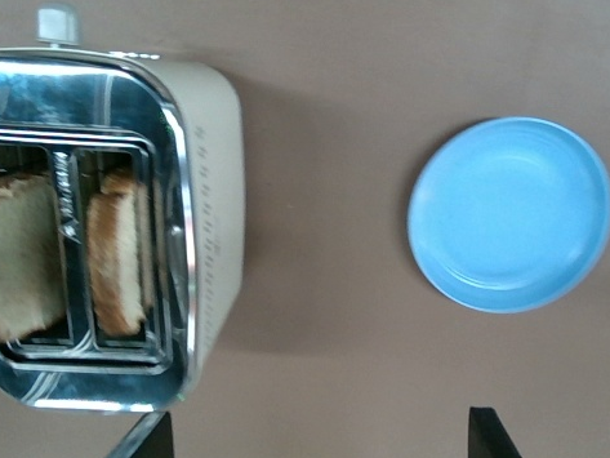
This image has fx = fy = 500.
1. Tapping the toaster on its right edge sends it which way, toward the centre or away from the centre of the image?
away from the centre
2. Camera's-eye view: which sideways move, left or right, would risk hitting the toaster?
left
